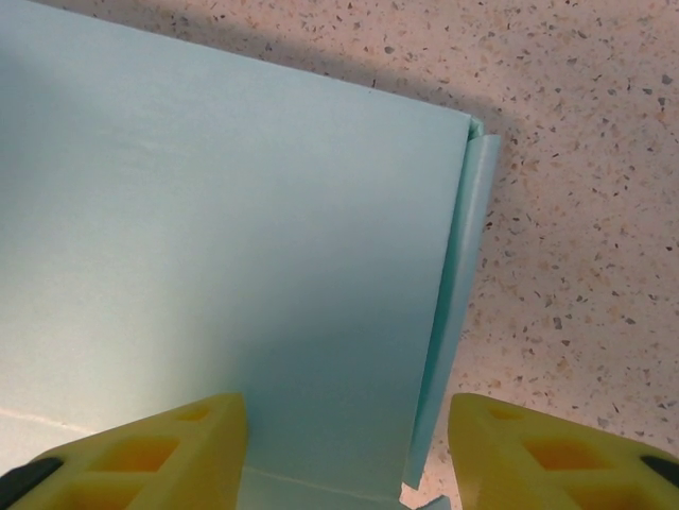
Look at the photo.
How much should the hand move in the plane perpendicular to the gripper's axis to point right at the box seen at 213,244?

Go 3.5 centimetres to the left and 2.7 centimetres up.

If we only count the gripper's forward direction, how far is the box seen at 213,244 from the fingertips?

3.1 centimetres forward.

